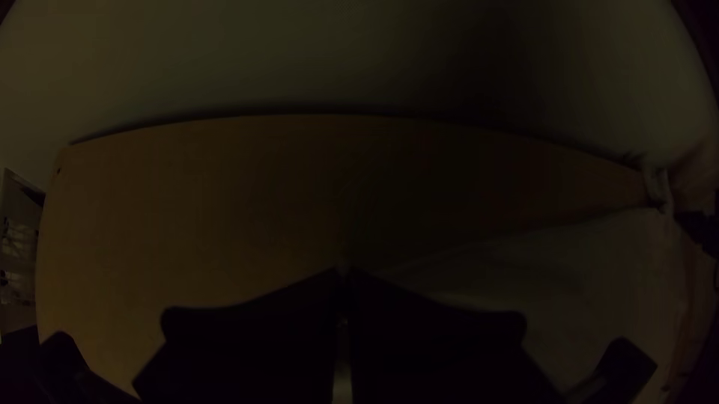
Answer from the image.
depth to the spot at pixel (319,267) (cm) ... 11
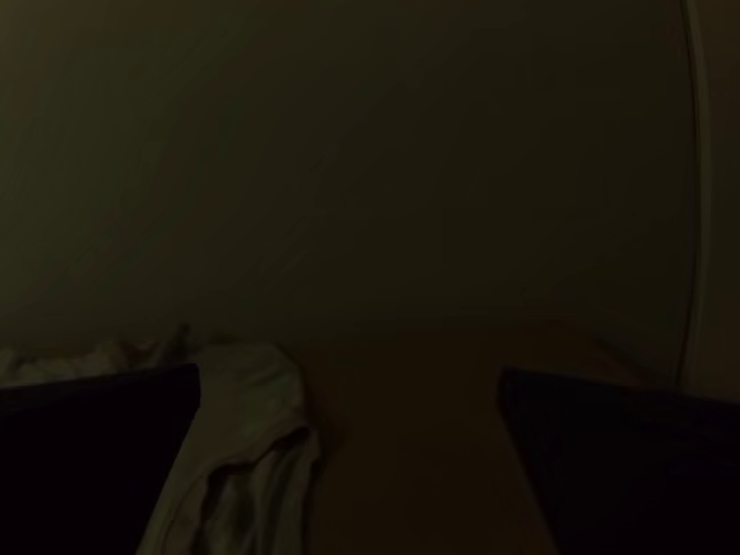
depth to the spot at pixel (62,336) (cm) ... 59
